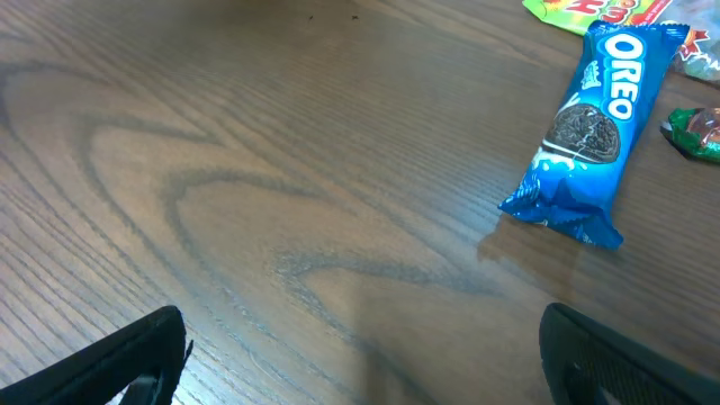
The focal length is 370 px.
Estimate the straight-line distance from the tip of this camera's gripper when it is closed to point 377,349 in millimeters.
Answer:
91

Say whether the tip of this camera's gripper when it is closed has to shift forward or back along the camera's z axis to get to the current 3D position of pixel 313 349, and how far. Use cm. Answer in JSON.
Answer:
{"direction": "forward", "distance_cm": 8.3}

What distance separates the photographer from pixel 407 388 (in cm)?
16.8

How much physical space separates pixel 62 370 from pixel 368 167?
186mm

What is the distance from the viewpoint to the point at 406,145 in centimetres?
23.9

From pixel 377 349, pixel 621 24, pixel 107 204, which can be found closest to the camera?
pixel 377 349

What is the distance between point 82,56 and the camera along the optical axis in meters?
0.30

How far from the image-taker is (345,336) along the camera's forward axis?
18.0cm

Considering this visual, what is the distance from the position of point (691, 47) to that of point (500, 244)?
0.658 ft

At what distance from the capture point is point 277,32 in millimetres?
305

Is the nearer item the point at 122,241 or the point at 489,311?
the point at 489,311

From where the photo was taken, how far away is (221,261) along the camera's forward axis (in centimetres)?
20.3

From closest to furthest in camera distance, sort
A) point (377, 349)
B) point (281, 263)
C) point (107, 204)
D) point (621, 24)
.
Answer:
point (377, 349), point (281, 263), point (107, 204), point (621, 24)

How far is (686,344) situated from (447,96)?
0.19 metres

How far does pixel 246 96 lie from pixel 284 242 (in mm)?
124

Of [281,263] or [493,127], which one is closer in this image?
[281,263]

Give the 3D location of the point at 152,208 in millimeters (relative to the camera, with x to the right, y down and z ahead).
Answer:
(-125, 5, 223)

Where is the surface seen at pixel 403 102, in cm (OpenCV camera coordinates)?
(3.3, -6.9, 25.9)

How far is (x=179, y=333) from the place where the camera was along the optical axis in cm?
9.4

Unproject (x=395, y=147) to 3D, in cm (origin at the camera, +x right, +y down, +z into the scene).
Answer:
(2.5, -3.5, 23.8)

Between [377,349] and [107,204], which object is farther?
[107,204]

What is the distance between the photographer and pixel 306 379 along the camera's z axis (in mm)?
171

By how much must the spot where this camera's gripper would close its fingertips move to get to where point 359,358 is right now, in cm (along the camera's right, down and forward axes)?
(0.2, 4.1, 8.0)

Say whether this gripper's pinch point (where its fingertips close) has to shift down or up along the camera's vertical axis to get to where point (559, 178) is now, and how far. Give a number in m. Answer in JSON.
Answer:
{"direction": "up", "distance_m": 0.046}

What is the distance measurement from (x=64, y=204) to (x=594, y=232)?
30.8 cm

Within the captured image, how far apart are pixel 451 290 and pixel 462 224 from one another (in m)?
0.04

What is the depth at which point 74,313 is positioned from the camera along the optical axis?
0.19 meters
